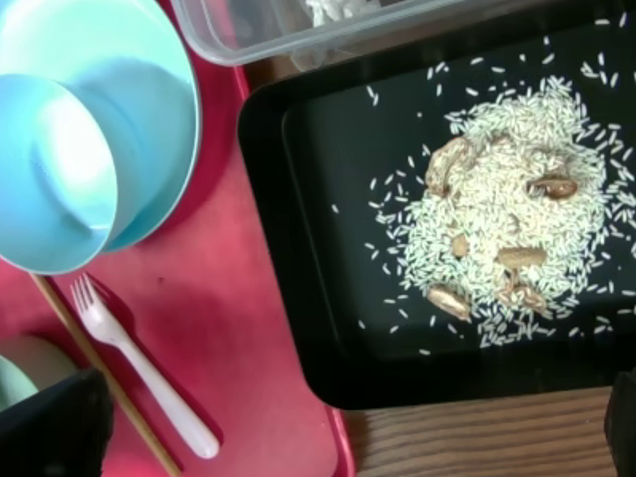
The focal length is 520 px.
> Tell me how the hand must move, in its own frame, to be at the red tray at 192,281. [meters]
The gripper should go 0.112 meters left, 0.117 meters down and 0.219 meters forward.
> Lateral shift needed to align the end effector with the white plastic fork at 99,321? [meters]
Around 0.181 meters left.
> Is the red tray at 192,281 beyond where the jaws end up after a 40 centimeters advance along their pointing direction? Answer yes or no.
no
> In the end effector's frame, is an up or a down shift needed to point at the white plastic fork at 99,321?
Shift down.
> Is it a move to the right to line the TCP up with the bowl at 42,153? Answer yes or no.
no
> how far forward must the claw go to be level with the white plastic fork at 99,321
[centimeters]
Roughly 21.7 centimeters ahead of the tips.
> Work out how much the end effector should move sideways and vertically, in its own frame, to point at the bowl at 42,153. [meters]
To center the bowl at 42,153 on the tool axis, the gripper moves 0.214 meters left and 0.040 meters down.
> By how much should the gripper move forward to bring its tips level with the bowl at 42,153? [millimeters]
Roughly 254 millimeters ahead of the tips.
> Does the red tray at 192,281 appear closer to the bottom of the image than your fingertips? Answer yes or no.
No.
